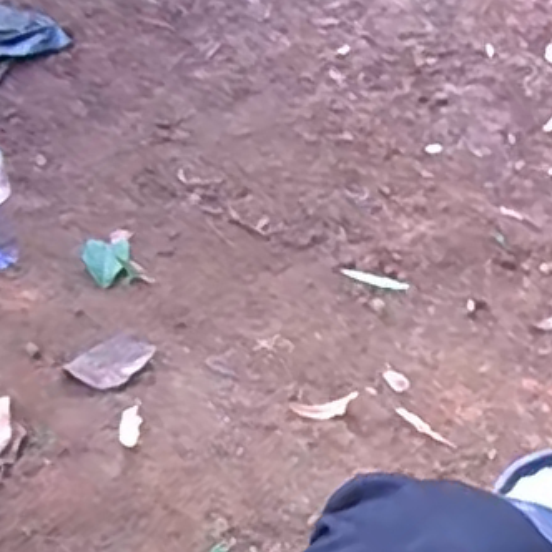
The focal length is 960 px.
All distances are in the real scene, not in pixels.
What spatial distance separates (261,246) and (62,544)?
0.532 m

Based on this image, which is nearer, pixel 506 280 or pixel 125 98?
pixel 506 280

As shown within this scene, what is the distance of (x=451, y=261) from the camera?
1326 millimetres

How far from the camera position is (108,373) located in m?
1.104

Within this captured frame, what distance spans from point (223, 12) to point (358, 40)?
26.9 centimetres

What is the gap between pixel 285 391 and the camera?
1.113 metres

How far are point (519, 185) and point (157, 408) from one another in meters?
0.721

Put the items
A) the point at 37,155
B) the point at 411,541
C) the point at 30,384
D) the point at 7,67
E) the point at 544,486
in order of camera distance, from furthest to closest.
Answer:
the point at 7,67
the point at 37,155
the point at 30,384
the point at 544,486
the point at 411,541

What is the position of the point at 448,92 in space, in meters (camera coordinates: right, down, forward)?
(0.294, -0.315, 1.681)

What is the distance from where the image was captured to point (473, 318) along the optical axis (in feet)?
4.057

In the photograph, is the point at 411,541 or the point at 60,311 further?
the point at 60,311

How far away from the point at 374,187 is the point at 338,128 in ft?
0.535

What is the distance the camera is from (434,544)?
0.355m

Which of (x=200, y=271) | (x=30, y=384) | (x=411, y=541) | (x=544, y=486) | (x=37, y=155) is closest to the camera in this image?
(x=411, y=541)

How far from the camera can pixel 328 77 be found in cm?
167.7

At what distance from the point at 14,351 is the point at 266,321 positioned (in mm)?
310

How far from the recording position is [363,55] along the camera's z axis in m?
1.759

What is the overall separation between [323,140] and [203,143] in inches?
7.33

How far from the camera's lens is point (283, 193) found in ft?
4.592

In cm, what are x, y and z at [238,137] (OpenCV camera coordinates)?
(-5.9, -21.7, 150.6)

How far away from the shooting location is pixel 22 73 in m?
1.618

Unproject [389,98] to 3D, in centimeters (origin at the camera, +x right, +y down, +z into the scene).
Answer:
(19.1, -29.9, 164.9)

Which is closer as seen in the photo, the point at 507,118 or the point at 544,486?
the point at 544,486
